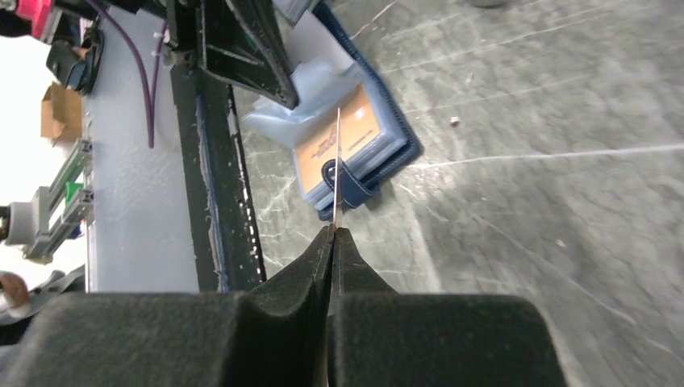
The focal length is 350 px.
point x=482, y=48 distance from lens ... 9 inches
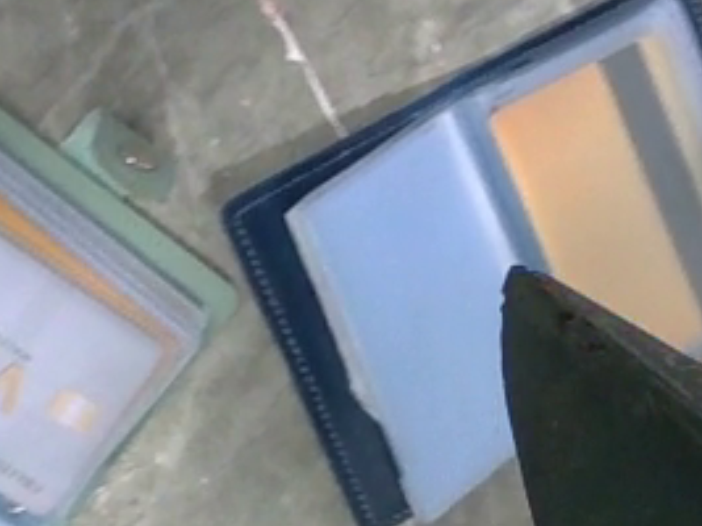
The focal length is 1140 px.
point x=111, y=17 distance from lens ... 11 inches
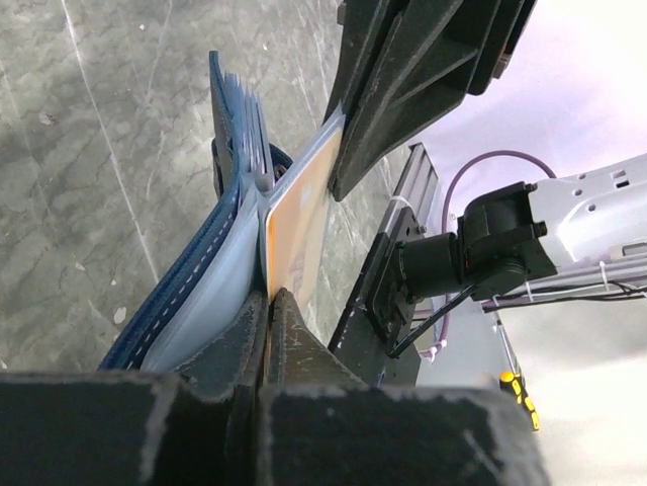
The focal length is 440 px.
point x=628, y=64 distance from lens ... 22 inches
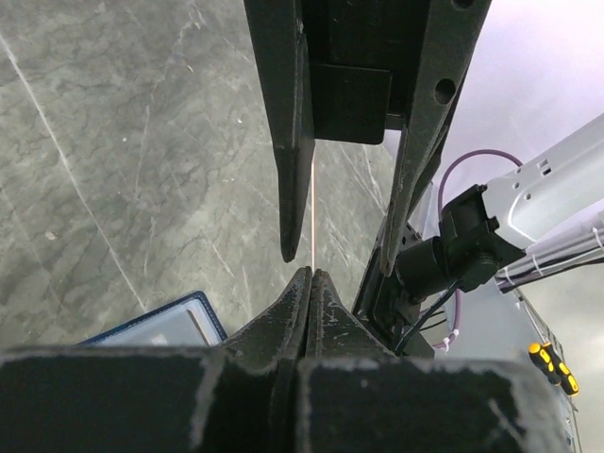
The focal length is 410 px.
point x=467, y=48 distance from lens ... 6 inches
